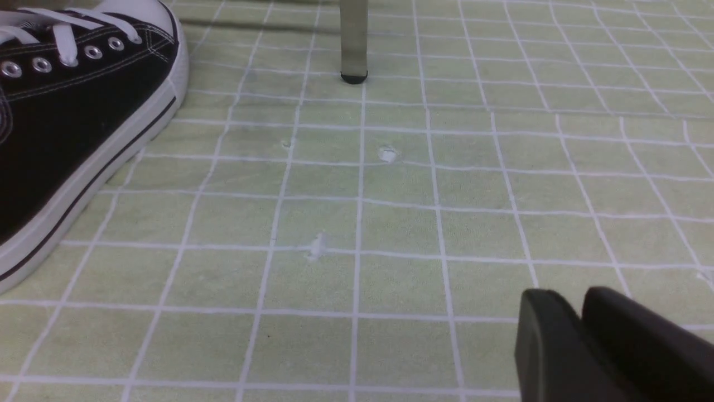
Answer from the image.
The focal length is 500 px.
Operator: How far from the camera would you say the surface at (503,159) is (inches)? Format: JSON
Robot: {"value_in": 13.8}
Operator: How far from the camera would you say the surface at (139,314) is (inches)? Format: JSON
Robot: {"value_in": 9.8}
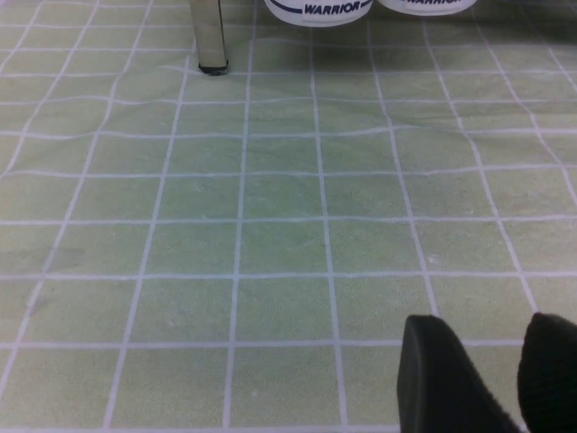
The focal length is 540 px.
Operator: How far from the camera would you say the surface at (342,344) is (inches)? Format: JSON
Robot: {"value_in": 9.7}
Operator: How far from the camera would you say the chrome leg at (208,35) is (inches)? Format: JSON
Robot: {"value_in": 16.0}
